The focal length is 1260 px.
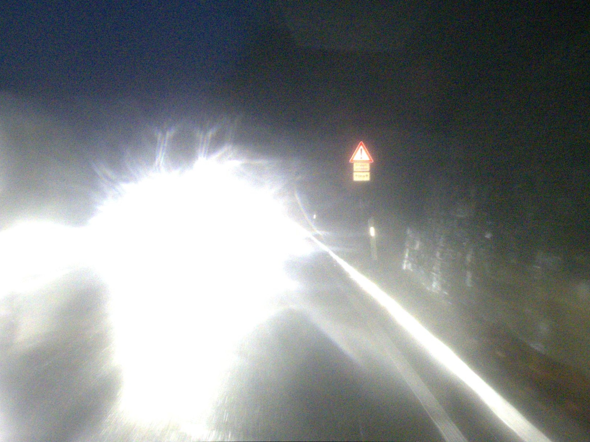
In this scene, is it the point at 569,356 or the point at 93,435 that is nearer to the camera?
the point at 93,435

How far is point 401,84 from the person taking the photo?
4436 centimetres

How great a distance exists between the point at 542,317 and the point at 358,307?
570 centimetres

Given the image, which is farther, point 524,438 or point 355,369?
point 355,369

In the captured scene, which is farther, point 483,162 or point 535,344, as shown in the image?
point 483,162

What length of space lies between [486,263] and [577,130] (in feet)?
14.5

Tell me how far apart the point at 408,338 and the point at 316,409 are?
4.77 m

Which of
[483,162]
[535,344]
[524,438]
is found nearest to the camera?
[524,438]

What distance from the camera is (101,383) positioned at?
33.8 ft

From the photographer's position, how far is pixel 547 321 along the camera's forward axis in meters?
11.4

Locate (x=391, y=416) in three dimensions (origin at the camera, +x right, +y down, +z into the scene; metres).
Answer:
(0.67, 1.35, 8.79)

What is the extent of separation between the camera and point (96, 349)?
503 inches

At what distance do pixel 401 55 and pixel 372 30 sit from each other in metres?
1.42

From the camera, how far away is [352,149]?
4466 cm

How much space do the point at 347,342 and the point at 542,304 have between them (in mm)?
2499

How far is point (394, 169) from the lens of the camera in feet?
146

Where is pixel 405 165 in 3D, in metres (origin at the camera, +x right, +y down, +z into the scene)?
(3.90, -1.95, 44.48)

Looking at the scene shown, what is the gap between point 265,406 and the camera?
9.22 m

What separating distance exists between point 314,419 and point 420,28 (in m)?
31.1

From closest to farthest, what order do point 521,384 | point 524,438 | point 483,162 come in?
point 524,438, point 521,384, point 483,162

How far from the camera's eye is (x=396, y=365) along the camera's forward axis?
12190 mm

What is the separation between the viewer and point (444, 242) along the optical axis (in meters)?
19.3

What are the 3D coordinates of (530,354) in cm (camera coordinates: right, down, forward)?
(206, 116, 1106)
